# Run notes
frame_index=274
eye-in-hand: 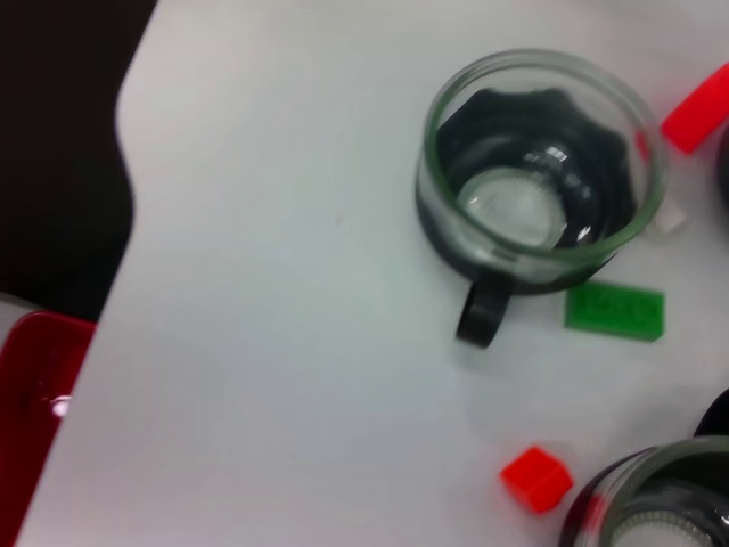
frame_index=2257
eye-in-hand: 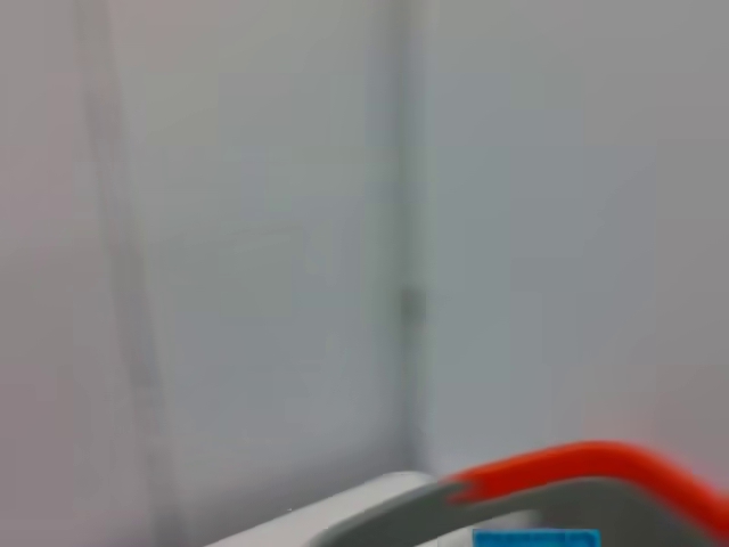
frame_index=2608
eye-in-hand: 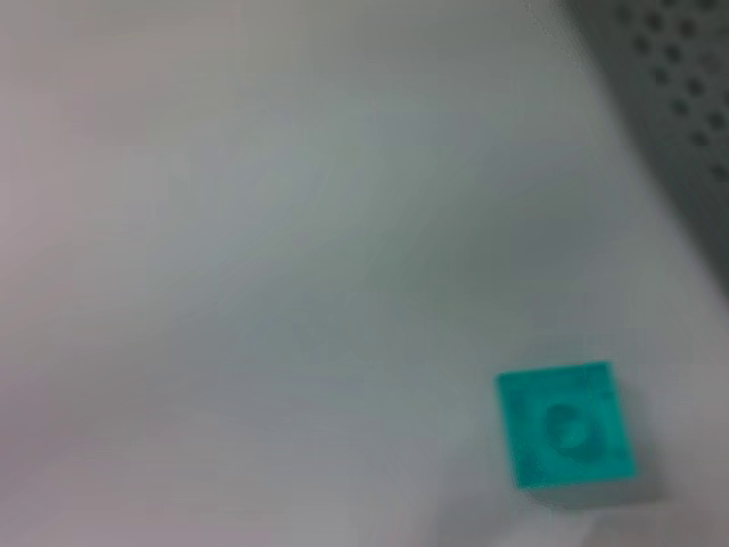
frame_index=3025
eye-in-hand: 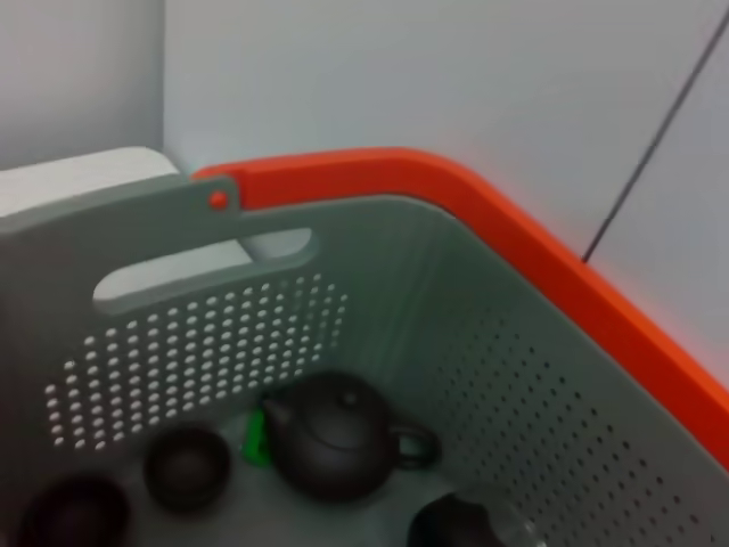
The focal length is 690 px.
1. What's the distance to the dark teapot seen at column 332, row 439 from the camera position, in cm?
40.1 cm
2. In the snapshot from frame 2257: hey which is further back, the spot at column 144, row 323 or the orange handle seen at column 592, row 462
the spot at column 144, row 323
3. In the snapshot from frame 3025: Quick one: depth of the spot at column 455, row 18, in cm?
33.7 cm
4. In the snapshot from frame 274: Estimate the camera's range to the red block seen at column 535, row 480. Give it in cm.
22.4 cm
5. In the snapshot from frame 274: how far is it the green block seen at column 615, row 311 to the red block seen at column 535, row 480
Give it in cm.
6.9 cm
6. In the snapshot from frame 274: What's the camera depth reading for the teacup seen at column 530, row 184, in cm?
26.7 cm
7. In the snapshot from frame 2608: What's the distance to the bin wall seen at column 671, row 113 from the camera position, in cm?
18.3 cm
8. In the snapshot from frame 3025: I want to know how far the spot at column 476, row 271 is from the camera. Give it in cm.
36.2 cm
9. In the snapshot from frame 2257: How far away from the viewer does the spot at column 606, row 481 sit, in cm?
49.0 cm
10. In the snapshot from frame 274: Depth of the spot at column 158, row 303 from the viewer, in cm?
24.8 cm
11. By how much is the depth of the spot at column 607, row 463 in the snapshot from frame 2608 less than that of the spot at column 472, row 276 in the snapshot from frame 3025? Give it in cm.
16.9 cm
